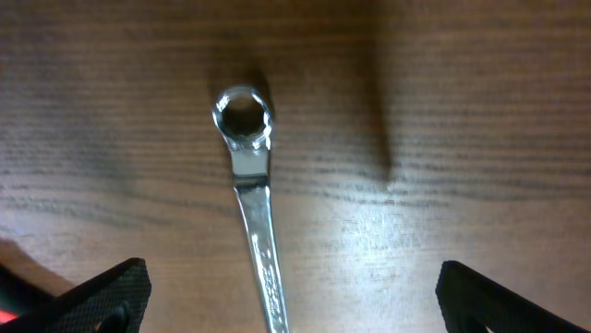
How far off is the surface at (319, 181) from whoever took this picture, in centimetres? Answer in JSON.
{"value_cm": 11.4}
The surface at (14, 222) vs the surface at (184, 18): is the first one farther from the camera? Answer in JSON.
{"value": true}
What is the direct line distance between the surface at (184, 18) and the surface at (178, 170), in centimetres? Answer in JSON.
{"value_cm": 5.1}
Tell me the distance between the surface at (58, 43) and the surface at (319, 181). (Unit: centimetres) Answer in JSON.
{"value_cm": 9.4}
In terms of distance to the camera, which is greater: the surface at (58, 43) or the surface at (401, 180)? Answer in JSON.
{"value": "surface at (401, 180)"}
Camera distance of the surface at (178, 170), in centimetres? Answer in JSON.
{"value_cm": 10.9}
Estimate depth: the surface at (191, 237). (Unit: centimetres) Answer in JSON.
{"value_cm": 12.4}
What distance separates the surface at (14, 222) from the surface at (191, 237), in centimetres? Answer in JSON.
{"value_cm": 6.8}
